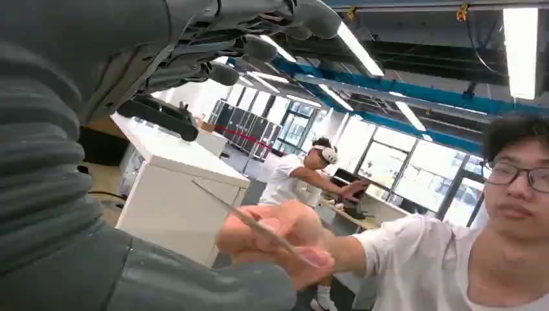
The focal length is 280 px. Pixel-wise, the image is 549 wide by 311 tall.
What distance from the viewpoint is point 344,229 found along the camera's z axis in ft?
8.256

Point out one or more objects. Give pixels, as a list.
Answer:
- card (257, 225)

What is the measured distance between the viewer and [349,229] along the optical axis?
98.74 inches
